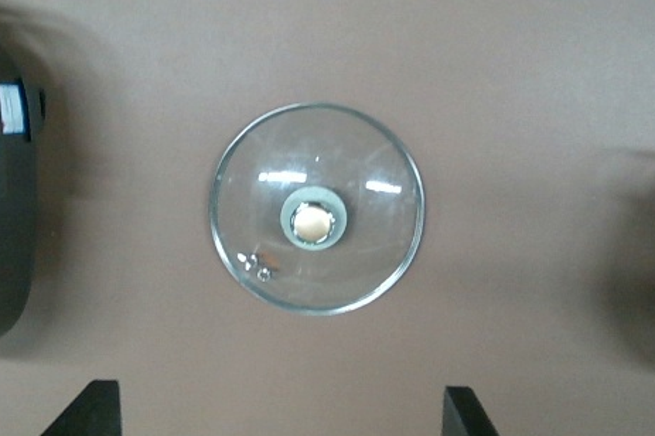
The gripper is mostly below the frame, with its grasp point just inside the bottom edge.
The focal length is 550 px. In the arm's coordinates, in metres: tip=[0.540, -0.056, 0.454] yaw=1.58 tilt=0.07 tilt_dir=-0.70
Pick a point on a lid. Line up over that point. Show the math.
Lid: at (317, 208)
Where the gripper would land: (324, 215)
Gap right in the picture ≈ -0.007 m
Gap up in the picture ≈ 0.007 m
Picture right, in the arm's axes = (cos(yaw), sin(yaw)) = (cos(1.58), sin(1.58)) = (-0.009, 1.000)
Picture up, in the arm's axes = (-sin(yaw), cos(yaw)) = (-1.000, -0.009)
Move = gap right × picture right + gap up × picture up = -0.007 × (-0.009, 1.000) + 0.007 × (-1.000, -0.009) = (-0.007, -0.007) m
Target = tip + move = (0.540, -0.056) + (-0.007, -0.007) = (0.533, -0.063) m
Length of the move = √((-0.007)² + (-0.007)²) = 0.010 m
Already lined up (within 0.02 m)? 0.010 < 0.02, so yes
